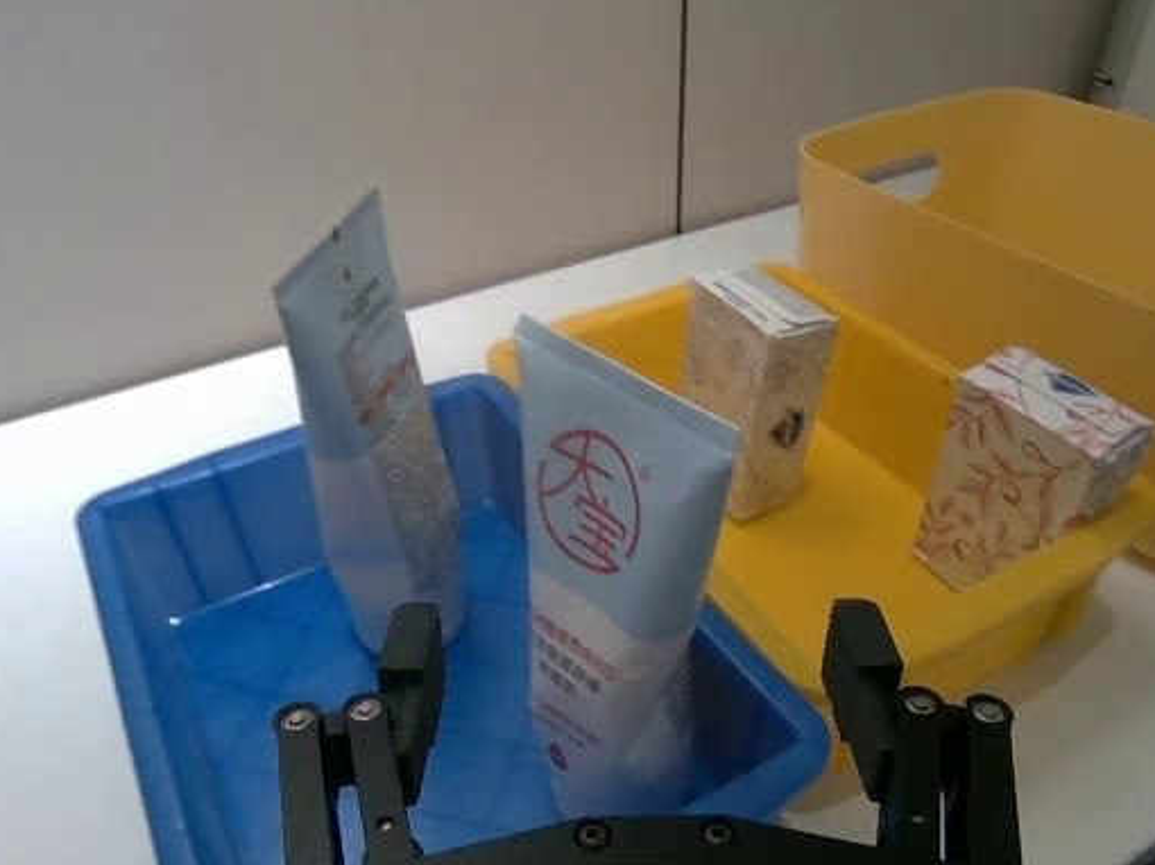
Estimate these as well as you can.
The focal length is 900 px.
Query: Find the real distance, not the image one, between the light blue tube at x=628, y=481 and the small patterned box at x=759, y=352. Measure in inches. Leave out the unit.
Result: 6.6
